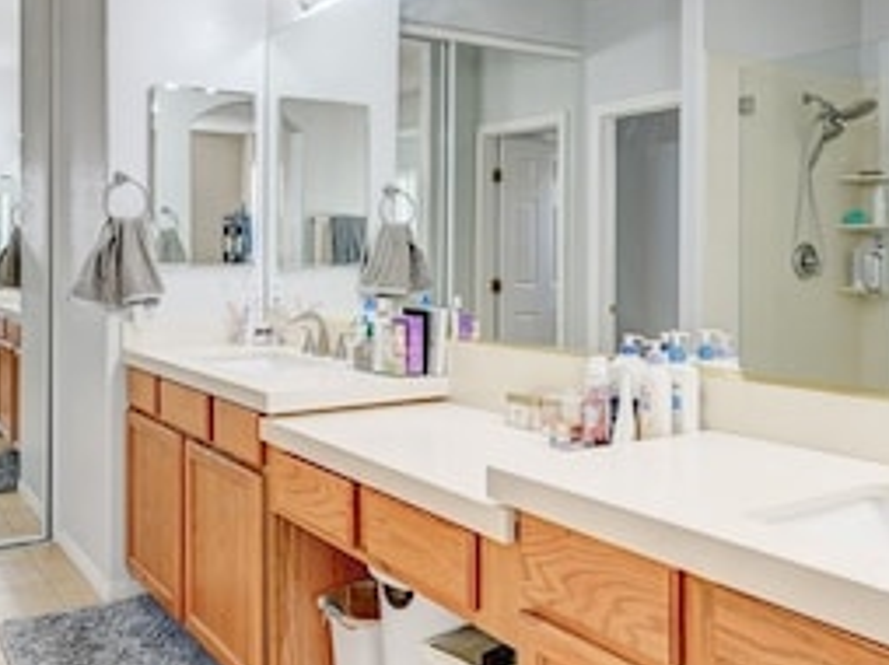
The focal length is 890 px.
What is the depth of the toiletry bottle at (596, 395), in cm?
164.3
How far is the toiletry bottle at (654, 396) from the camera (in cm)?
163.6
